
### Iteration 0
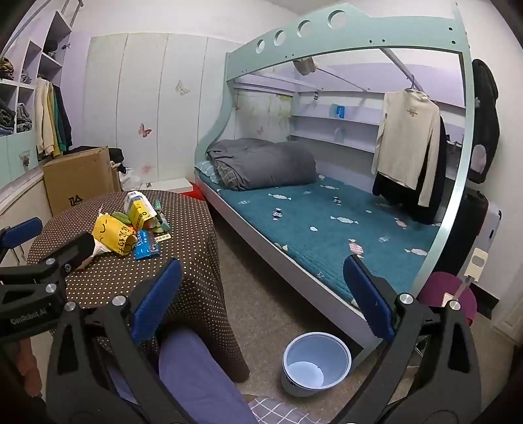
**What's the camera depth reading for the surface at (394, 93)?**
0.92 metres

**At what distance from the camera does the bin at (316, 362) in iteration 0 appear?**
0.65 metres


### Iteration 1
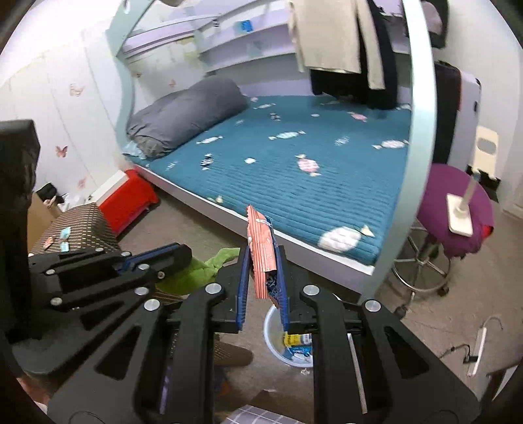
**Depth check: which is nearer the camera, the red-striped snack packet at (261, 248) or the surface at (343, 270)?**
The red-striped snack packet at (261, 248)

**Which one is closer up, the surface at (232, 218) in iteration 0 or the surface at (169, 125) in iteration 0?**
The surface at (232, 218) in iteration 0

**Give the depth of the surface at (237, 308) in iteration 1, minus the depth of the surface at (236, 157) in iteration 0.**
-1.45 metres

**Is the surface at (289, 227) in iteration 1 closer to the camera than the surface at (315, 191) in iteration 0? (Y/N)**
Y

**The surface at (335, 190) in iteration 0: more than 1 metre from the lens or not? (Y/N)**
Y

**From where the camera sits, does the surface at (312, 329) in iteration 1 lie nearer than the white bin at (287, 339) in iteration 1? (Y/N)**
Y

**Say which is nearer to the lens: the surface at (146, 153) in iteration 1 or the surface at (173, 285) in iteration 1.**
The surface at (173, 285) in iteration 1

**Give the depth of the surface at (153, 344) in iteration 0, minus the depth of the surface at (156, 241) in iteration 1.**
-0.94 metres

